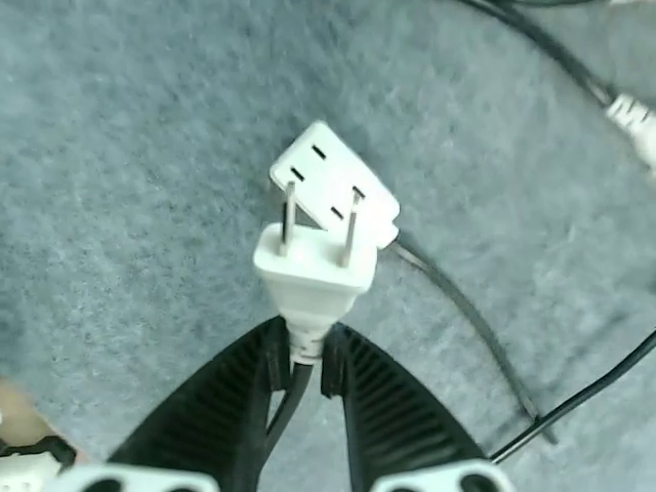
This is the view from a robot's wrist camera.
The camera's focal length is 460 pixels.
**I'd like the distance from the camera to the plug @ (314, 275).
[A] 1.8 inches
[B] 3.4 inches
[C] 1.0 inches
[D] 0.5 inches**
B

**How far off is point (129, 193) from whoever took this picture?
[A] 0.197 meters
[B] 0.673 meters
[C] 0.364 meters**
A

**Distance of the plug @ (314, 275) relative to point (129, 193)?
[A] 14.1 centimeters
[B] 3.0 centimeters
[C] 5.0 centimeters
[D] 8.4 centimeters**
A

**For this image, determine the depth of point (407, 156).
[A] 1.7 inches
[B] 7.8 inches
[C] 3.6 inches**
B

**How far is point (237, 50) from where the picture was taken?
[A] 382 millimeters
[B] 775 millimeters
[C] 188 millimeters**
C

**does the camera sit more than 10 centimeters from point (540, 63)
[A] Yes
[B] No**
A

